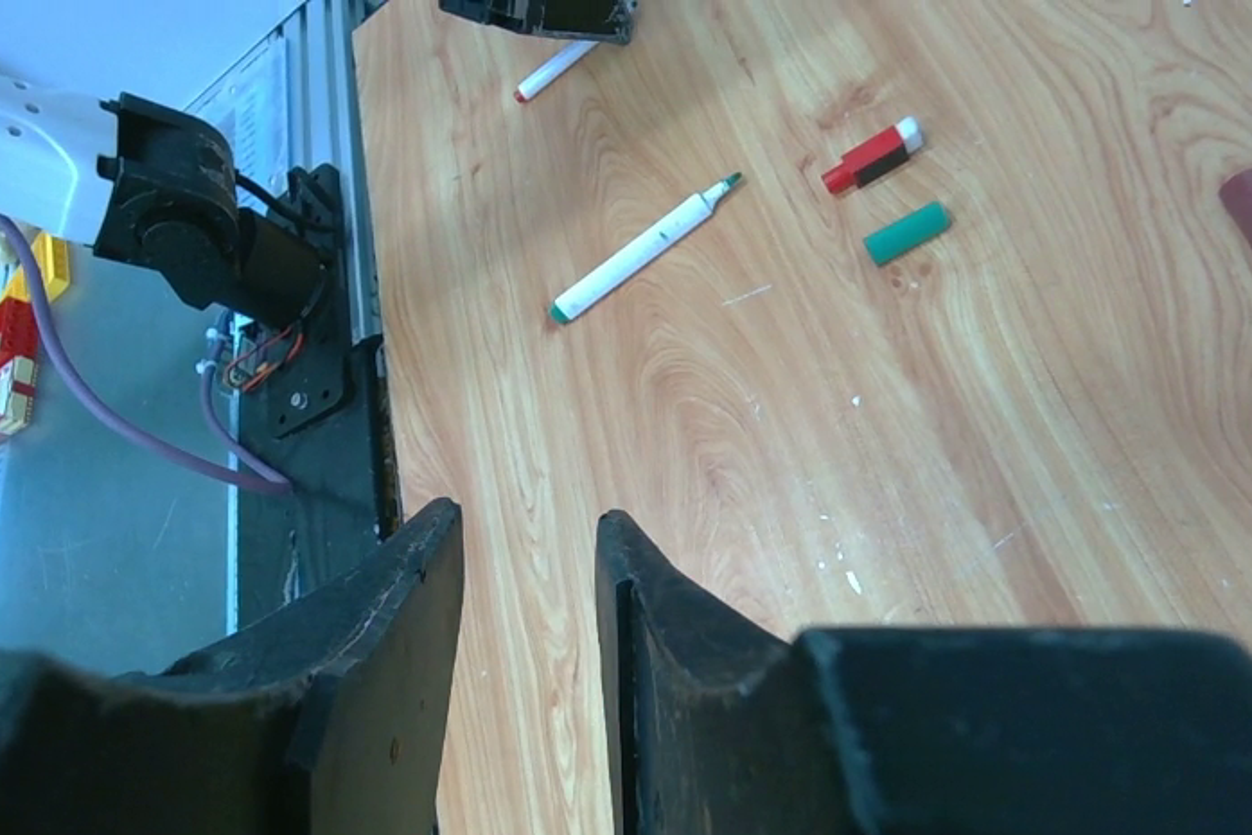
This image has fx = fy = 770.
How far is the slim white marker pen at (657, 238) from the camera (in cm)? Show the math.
True size ≈ 11.1 cm
Opposite edges: (554, 317), (740, 176)
Apparent size = sqrt((740 - 554)^2 + (317 - 176)^2) = 233 px
Depth = focal length * true size / apparent size = 770 * 11.1 / 233 = 36.7 cm
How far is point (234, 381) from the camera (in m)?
0.533
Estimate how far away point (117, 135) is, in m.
0.394
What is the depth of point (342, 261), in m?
0.513
